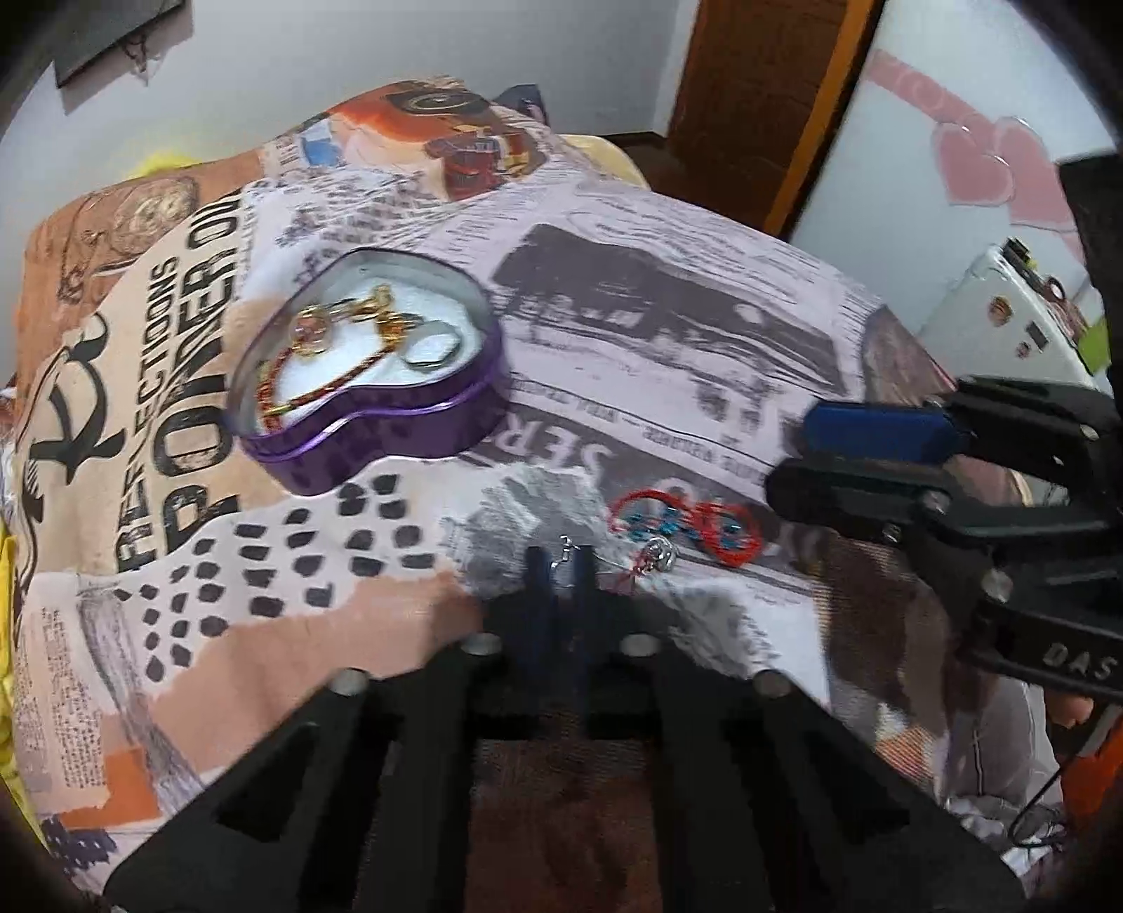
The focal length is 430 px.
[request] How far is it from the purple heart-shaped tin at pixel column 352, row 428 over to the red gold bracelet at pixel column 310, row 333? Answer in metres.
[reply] 0.055 m
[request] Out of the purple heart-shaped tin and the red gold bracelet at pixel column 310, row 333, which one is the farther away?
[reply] The red gold bracelet
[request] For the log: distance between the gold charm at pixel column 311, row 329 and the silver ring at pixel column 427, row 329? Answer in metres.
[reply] 0.052 m
